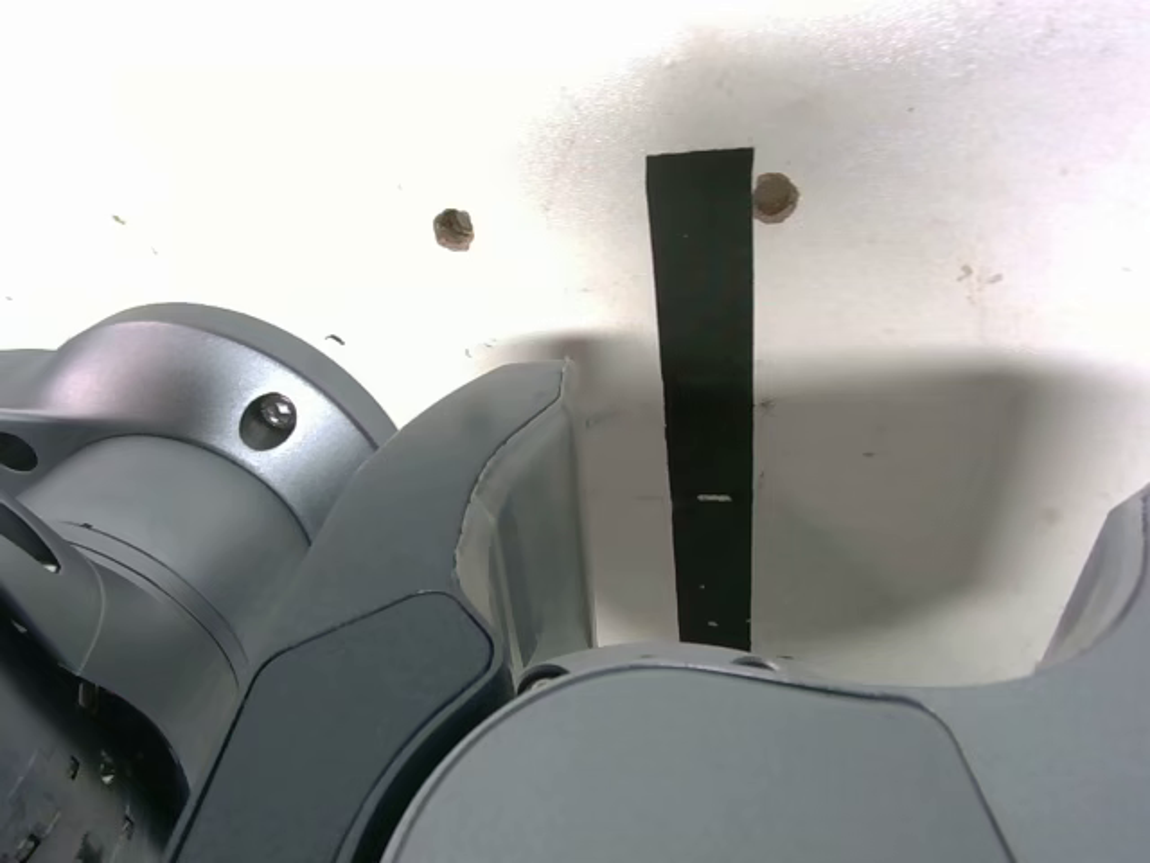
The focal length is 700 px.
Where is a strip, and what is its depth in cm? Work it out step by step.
Pixel: (705, 398)
Edges: (663, 398), (751, 398)
Size in pixels = 751 − 663 = 88 px
True size ≈ 1.9 cm
Distance from the camera = focal length × true size ÷ size in pixels = 700 × 1.9 ÷ 88 = 15.1 cm
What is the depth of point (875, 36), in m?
0.116
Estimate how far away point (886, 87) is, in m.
0.120
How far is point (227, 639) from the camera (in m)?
0.141
